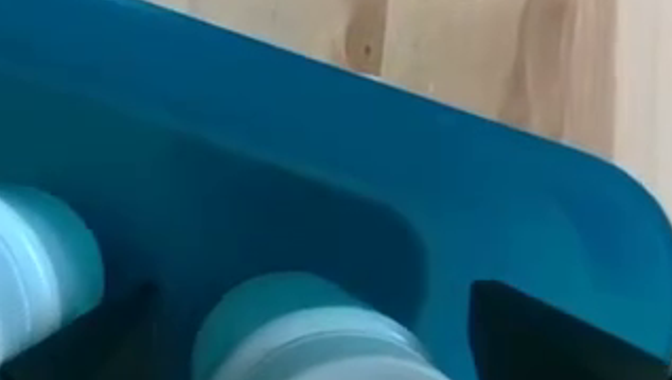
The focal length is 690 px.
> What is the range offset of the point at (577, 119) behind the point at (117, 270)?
23 mm
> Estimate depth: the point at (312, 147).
152 mm
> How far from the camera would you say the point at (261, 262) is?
151 mm
